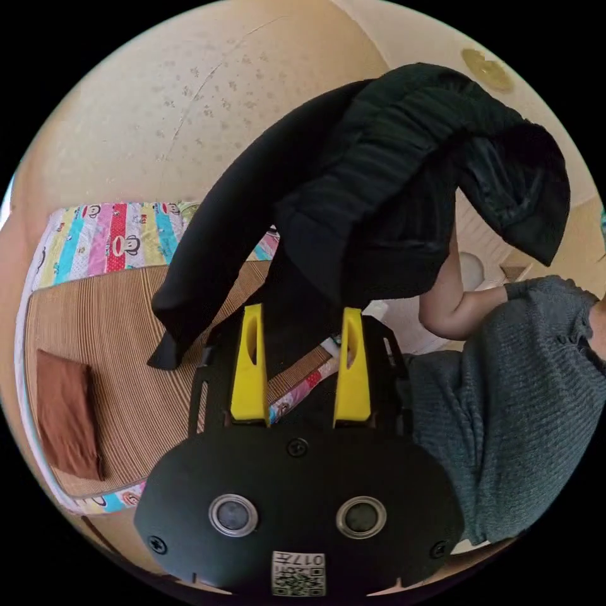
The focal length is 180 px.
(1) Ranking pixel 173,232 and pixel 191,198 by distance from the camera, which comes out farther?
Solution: pixel 191,198
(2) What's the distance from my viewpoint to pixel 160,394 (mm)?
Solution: 370 millimeters
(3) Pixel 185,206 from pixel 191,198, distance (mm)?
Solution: 132 millimeters
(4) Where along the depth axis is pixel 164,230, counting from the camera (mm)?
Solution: 750 millimeters
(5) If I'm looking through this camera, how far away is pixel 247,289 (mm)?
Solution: 859 millimeters
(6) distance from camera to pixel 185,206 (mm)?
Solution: 919 millimeters
